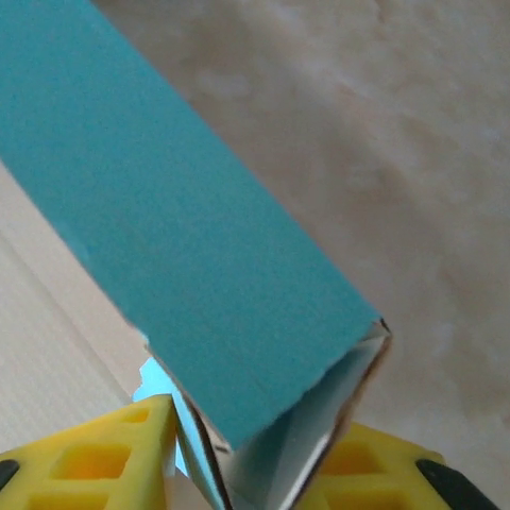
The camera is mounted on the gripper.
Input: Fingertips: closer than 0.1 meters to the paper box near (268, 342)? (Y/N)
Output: Y
